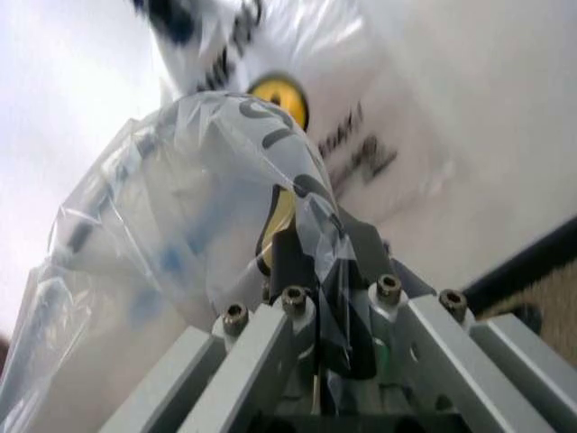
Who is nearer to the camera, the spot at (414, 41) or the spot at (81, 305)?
the spot at (81, 305)
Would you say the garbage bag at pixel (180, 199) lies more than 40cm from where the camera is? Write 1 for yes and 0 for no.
0
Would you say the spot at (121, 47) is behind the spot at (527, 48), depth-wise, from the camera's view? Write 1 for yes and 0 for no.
1
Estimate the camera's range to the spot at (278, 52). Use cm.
34.0cm
